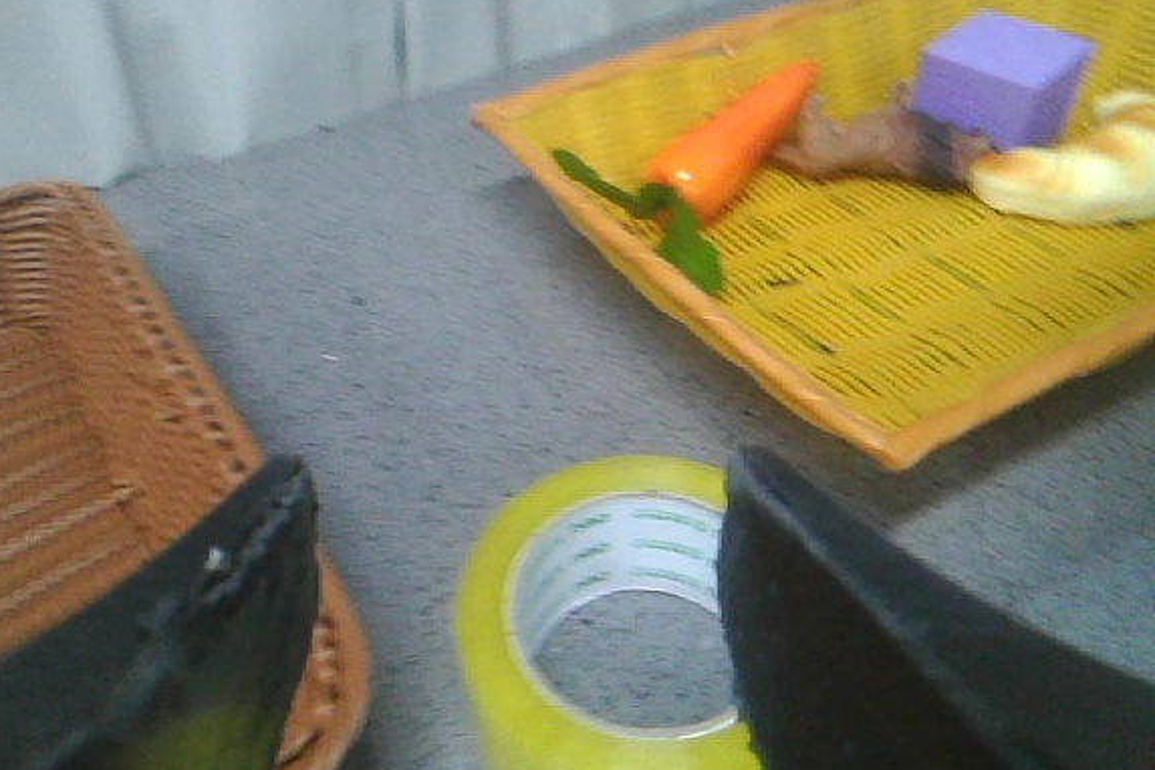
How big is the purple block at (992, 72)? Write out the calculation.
True span ≈ 7.5 cm
Opposite edges: (928, 47), (1072, 104)
Apparent span = √((1072 − 928)² + (104 − 47)²) = 155 px
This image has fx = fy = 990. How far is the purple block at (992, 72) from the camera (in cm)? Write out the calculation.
Depth = focal length × true span ÷ apparent span = 990 × 7.5 ÷ 155 = 47.9 cm
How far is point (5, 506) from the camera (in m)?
0.377
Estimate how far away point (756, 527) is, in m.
0.103
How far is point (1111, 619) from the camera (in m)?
0.327
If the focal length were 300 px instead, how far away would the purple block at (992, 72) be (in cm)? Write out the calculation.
Depth = focal length × true span ÷ apparent span = 300 × 7.5 ÷ 155 = 14.5 cm
